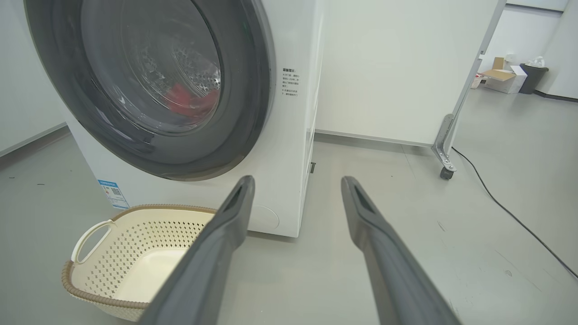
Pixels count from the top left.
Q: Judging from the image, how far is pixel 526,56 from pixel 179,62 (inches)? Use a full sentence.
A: A string stretched from pixel 526,56 to pixel 179,62 would measure 130.9 in.
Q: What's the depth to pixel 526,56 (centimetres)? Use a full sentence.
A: Measured from the camera, pixel 526,56 is 217.1 cm away.
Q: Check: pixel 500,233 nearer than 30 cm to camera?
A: No
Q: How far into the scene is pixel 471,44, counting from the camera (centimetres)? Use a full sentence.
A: The depth of pixel 471,44 is 72.3 cm.
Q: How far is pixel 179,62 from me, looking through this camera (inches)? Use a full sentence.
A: The distance between the lens and pixel 179,62 is 17.5 in.
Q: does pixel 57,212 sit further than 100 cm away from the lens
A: No
